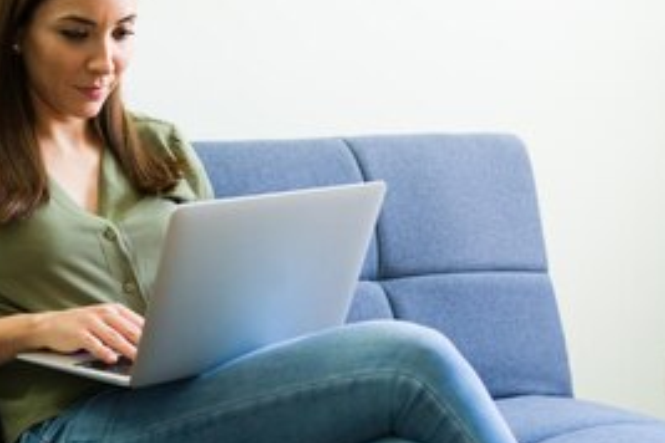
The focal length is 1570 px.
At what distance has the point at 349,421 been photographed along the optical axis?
1.81 meters

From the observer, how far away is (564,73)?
3.27m

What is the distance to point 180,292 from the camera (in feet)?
5.65

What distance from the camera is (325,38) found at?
115 inches

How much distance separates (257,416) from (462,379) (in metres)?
0.24

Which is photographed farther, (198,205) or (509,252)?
(509,252)

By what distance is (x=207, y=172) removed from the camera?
94.2 inches

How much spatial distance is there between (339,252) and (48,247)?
0.38 m

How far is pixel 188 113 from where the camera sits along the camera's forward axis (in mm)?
2738

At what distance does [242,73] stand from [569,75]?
80 centimetres

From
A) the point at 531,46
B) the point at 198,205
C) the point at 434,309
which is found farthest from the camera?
the point at 531,46

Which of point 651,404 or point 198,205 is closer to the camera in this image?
point 198,205

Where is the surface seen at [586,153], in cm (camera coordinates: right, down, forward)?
(52, -14, 331)

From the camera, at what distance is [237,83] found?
110 inches

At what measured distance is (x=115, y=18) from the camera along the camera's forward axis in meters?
2.08

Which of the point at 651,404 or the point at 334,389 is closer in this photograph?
the point at 334,389

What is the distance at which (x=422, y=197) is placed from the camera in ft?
8.64

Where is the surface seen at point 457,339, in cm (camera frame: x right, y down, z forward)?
(20, 19, 258)

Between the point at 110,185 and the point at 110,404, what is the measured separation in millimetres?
371

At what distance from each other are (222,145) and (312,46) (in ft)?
1.68

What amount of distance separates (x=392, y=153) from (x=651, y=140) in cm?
96

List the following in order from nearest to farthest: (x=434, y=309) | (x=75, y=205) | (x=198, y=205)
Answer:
(x=198, y=205), (x=75, y=205), (x=434, y=309)

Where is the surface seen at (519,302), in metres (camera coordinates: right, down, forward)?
(0.31, 0.14, 2.67)
